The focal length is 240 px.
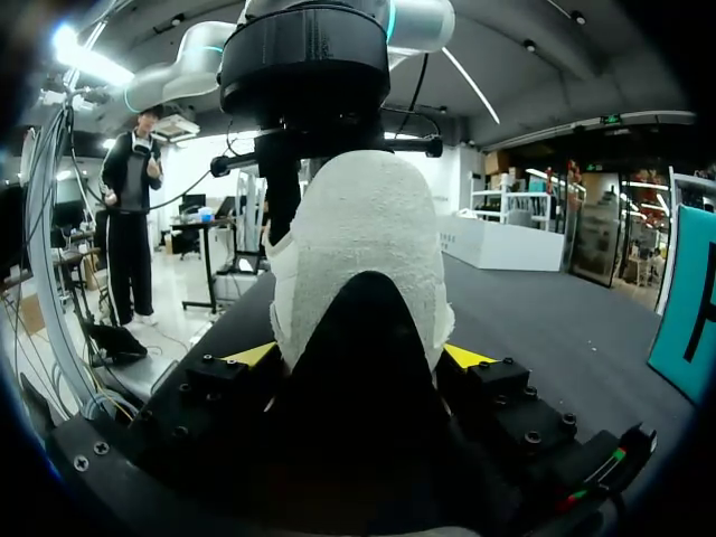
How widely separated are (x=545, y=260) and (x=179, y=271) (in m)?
3.803

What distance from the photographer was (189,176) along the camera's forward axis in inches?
161.66

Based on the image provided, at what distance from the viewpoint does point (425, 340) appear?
0.081 m

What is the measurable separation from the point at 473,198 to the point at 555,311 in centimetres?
531.5

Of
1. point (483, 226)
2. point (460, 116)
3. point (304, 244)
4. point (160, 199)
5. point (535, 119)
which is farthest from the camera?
point (460, 116)

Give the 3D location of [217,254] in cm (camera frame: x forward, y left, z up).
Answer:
(194.7, 133.8, 8.8)

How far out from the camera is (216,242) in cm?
200.9

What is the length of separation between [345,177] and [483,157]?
5943 millimetres

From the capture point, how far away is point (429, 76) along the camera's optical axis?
9.928 ft

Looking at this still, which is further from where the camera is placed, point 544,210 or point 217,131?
point 217,131

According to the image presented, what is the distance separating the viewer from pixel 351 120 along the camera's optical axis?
0.107 meters

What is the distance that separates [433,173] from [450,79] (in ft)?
7.108

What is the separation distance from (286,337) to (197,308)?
222.5 centimetres

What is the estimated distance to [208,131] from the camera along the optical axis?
3815 mm

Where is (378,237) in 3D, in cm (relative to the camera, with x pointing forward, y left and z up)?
(8.1, -0.6, 0.9)

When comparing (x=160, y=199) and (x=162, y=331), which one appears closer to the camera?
(x=162, y=331)

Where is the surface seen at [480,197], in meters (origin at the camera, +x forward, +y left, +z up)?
(4.680, -2.703, 1.488)

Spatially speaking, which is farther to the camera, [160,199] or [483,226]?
[160,199]

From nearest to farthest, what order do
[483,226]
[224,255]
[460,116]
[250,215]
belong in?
[483,226]
[250,215]
[224,255]
[460,116]

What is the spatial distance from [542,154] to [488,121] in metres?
1.360

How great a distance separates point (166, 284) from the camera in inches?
85.52

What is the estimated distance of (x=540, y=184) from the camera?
8.619 ft

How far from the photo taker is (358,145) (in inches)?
4.74
